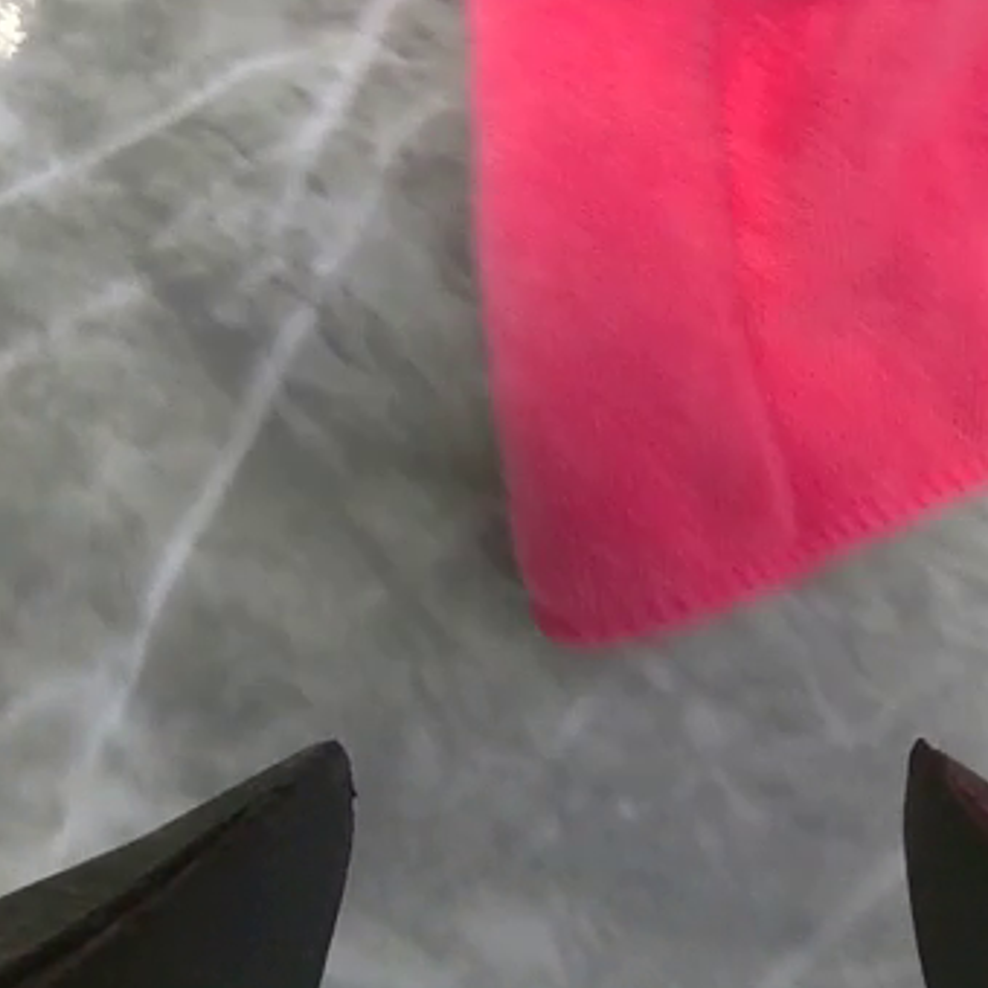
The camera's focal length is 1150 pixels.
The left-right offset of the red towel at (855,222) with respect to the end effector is 0.032 meters right.
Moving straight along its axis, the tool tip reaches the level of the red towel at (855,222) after 0.067 meters.
